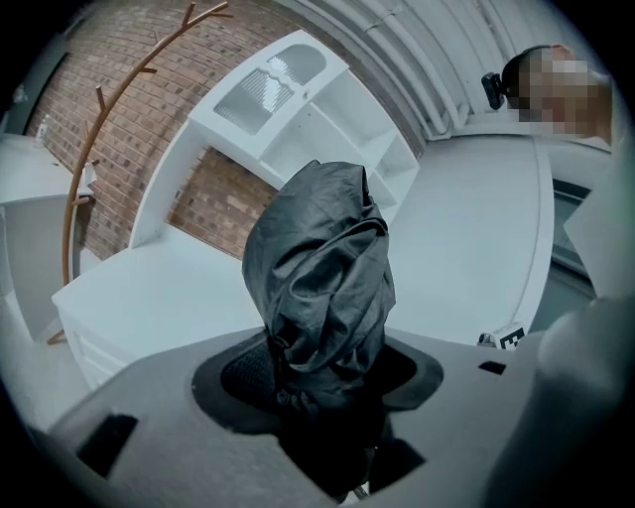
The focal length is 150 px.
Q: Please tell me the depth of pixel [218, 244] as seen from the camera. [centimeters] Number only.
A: 74.0
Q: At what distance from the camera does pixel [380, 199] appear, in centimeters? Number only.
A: 85.6
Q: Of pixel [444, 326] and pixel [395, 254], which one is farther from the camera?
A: pixel [395, 254]
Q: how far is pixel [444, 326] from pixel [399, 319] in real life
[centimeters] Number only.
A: 26.8
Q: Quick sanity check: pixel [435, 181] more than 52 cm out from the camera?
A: Yes
